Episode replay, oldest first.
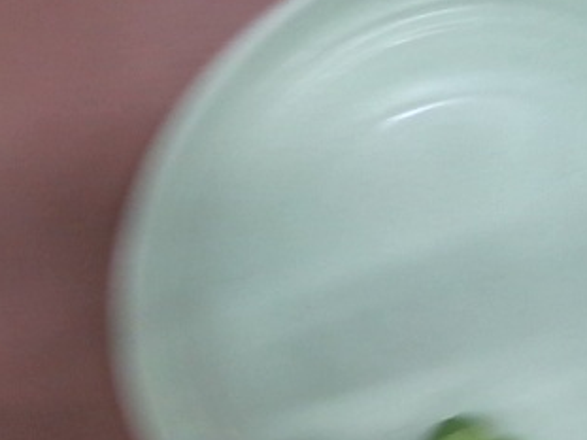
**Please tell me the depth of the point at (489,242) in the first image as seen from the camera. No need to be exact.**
~213 mm

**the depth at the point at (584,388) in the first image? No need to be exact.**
~221 mm

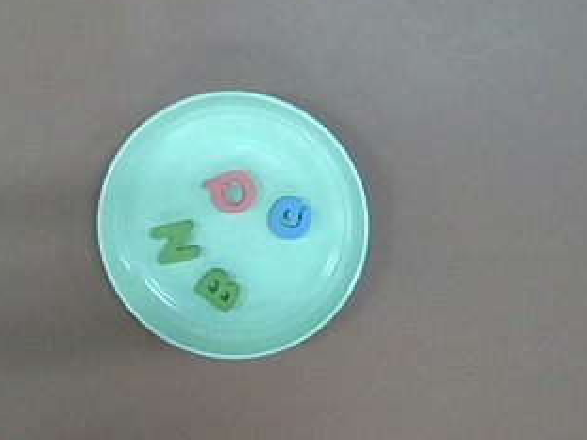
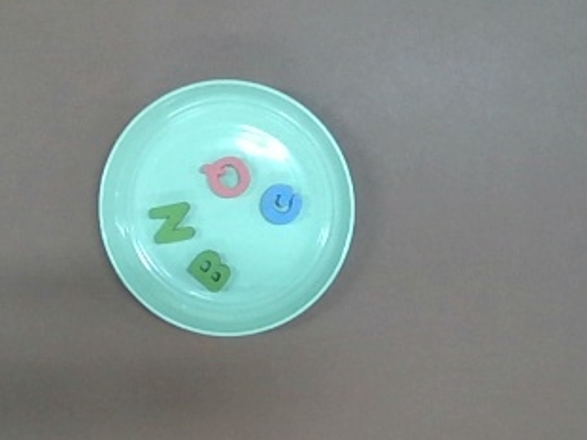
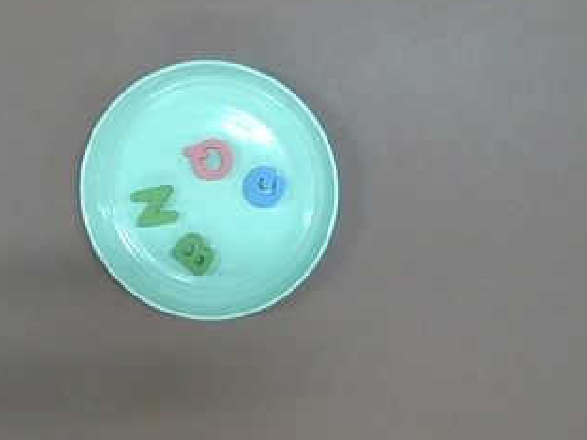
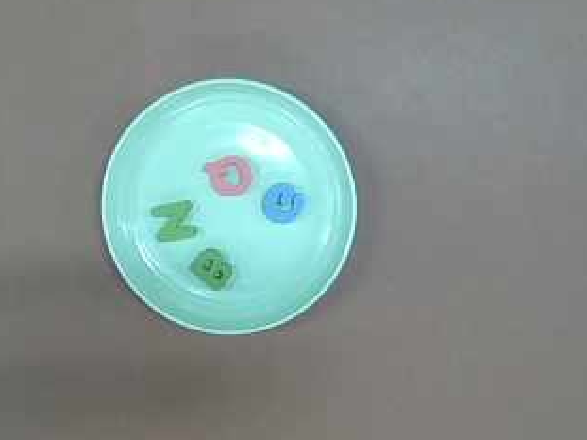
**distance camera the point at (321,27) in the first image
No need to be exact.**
~190 mm

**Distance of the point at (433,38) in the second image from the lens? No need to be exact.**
~538 mm

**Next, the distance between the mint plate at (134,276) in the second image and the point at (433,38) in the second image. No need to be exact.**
~280 mm

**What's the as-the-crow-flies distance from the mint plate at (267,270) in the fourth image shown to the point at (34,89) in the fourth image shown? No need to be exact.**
~231 mm

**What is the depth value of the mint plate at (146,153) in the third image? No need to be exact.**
~579 mm

